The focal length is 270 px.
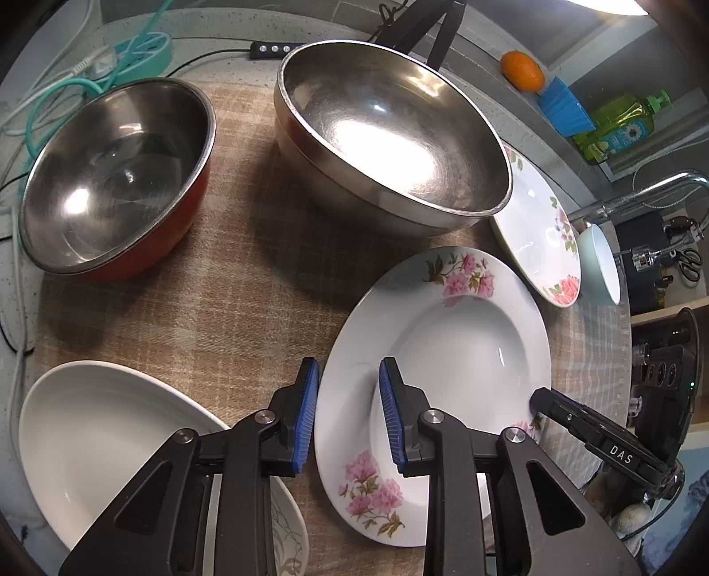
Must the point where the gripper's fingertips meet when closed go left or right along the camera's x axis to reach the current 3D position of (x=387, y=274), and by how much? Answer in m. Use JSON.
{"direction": "right", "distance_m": 0.020}

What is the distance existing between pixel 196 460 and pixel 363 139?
0.188 metres

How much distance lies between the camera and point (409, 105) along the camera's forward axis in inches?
6.32

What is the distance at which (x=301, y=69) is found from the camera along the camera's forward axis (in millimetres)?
115

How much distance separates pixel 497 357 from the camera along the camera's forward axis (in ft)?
0.588

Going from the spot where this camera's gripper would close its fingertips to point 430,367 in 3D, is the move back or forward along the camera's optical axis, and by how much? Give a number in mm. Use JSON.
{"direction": "forward", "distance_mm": 29}

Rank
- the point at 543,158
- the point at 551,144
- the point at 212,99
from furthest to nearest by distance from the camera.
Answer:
1. the point at 543,158
2. the point at 551,144
3. the point at 212,99

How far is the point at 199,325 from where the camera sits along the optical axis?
4.92 inches

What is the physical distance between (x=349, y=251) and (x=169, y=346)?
0.384 feet

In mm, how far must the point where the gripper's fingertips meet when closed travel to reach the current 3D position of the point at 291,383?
34

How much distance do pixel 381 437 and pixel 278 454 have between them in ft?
0.275

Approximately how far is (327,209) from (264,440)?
0.358ft

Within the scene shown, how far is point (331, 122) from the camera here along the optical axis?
0.153 meters

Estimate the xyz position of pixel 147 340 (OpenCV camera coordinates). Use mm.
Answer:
(-106, 24, 113)

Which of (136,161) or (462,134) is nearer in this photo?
(136,161)

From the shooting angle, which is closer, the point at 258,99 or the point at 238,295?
the point at 238,295

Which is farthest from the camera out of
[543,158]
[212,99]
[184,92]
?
[543,158]

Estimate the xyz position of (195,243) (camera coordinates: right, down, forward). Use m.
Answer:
(-0.086, -0.028, 0.132)

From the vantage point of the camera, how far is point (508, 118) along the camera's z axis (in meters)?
0.303

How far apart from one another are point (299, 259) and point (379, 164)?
80 mm

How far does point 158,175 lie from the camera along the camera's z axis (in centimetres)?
11.4

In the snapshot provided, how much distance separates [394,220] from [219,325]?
0.100 meters

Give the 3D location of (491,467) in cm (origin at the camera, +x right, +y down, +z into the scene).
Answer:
(4.3, 5.3, 6.2)

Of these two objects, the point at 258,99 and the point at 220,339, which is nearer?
the point at 220,339

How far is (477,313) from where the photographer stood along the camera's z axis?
0.172m

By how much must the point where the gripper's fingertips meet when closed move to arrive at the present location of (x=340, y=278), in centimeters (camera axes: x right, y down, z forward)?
(-0.5, -4.4, 2.7)

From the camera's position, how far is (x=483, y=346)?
175mm
